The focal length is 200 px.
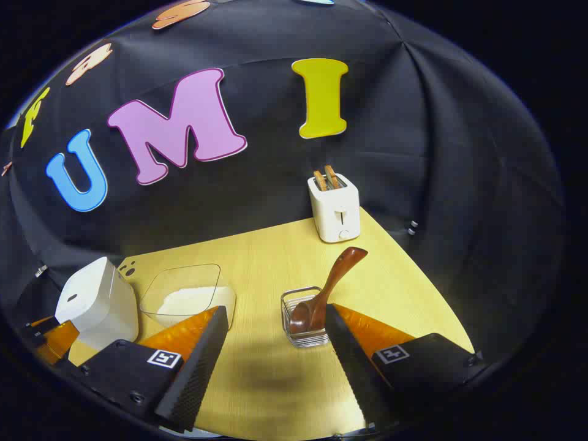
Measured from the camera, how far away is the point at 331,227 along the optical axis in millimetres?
537

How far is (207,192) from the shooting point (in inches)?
22.56

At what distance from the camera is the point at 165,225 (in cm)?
61.0

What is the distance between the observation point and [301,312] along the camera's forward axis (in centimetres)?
29.6

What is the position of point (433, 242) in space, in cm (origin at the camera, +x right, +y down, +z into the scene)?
(53.4, 8.5, 59.6)

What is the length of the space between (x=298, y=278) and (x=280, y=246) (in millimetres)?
167

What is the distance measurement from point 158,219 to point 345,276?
64.6 centimetres

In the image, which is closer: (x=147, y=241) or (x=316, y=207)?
(x=316, y=207)

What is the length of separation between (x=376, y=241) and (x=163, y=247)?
31.67 inches

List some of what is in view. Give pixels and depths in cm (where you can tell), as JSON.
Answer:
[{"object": "clear plastic container", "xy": [187, 294]}, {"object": "white toaster", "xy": [334, 208], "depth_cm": 50.4}, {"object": "wooden spoon", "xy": [326, 288], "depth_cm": 26.6}, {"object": "chopstick holder", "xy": [305, 339], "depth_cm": 26.9}]

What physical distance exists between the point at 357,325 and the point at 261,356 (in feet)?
0.984

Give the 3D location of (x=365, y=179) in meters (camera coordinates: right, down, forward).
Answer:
(0.254, -0.161, 0.639)

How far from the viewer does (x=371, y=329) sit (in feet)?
0.319

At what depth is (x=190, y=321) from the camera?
10.1 cm

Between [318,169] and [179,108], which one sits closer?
[179,108]

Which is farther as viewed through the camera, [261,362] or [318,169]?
[318,169]

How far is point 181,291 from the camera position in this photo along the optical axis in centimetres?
44.1

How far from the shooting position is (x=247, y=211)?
666 mm
